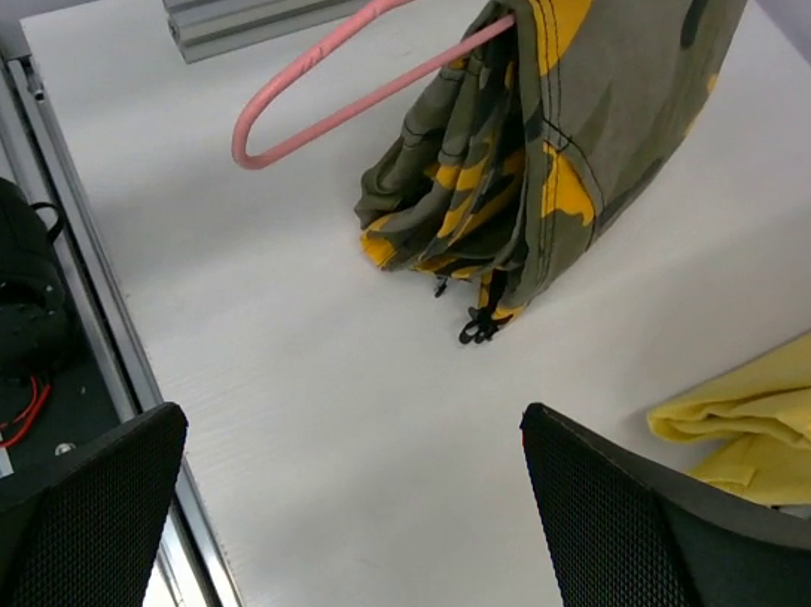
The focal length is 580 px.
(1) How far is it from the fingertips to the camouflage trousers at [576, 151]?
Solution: 22.8cm
